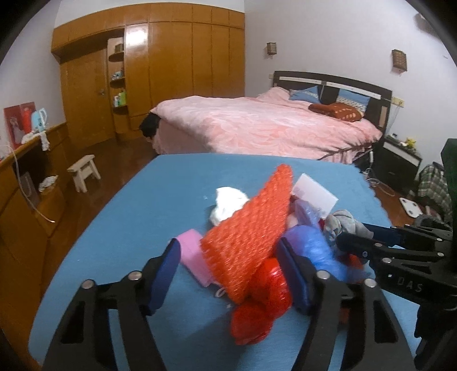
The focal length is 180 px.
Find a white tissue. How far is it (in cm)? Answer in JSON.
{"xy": [230, 200], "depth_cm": 23.4}
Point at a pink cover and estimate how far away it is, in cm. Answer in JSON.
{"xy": [267, 124], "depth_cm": 66.5}
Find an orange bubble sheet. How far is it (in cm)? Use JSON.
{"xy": [235, 247], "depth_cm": 12.4}
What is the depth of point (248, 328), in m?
0.12
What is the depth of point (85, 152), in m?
2.21
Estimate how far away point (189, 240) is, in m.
0.20
